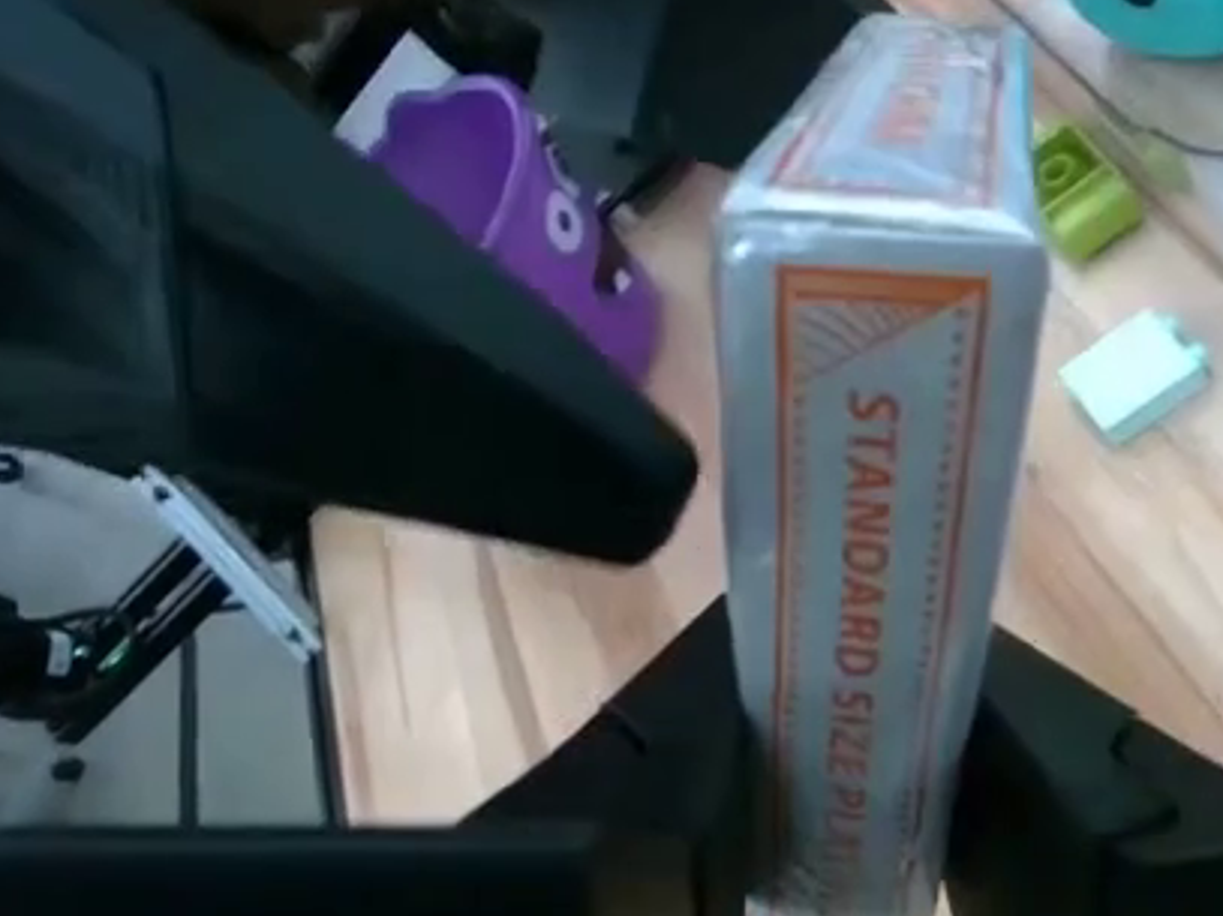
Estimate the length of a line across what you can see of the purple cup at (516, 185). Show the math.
Real size ≈ 16.4 cm
Opposite edges: (407, 94), (659, 303)
Apparent size = √((659 - 407)² + (303 - 94)²) = 327 px
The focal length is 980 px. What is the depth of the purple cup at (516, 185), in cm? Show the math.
Depth = focal length · real size / apparent size = 980 · 16.4 / 327 = 49.1 cm
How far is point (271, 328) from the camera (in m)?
0.063
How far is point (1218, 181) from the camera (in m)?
0.272
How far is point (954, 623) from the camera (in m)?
0.071
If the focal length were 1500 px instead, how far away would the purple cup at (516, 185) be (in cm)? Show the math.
Depth = focal length · real size / apparent size = 1500 · 16.4 / 327 = 75.2 cm
